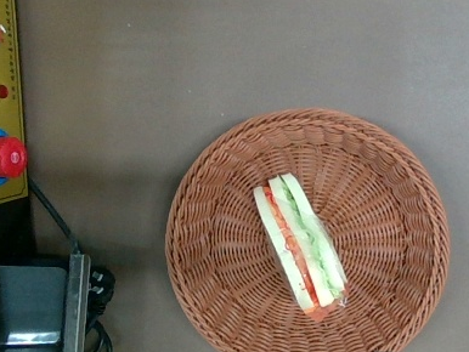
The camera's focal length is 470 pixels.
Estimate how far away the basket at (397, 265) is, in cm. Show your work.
Real size ≈ 29.2 cm
Edge pixels: (170, 279), (443, 211)
Size in the image = √((443 - 170)² + (279 - 211)²) = 281 px
Depth = focal length × real size / size in the image = 470 × 29.2 / 281 = 48.8 cm
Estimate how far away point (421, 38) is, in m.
0.50
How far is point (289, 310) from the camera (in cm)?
54.3
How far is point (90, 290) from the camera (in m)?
0.52
